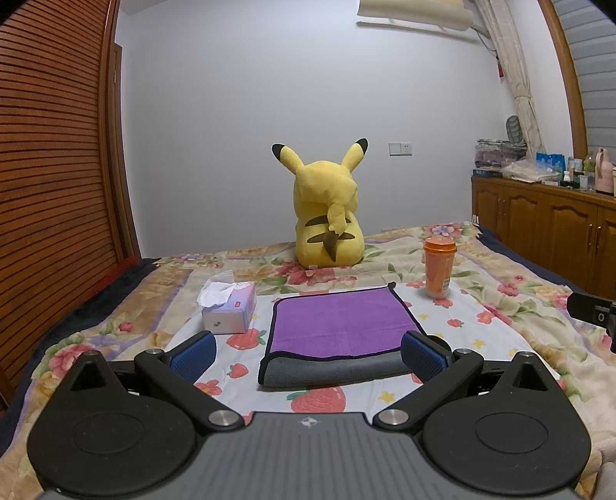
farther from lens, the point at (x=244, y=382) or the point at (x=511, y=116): the point at (x=511, y=116)
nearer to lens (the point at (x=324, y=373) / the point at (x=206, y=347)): the point at (x=206, y=347)
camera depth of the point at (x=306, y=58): 166.7 cm
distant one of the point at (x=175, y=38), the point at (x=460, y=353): the point at (x=175, y=38)
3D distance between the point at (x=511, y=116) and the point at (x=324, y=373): 235.7 cm
